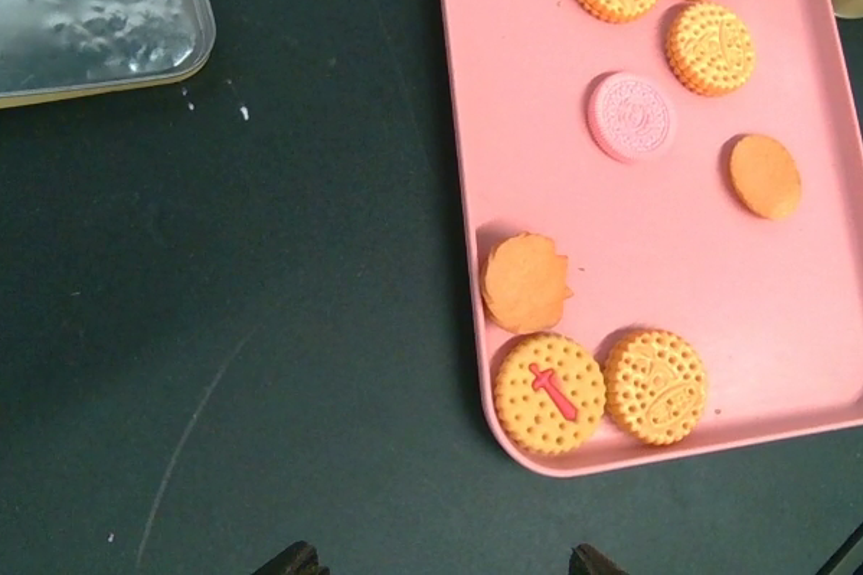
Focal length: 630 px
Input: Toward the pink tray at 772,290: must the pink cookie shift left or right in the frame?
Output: Right
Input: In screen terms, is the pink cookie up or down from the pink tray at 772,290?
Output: Up
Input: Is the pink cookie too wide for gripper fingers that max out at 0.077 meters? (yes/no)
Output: No
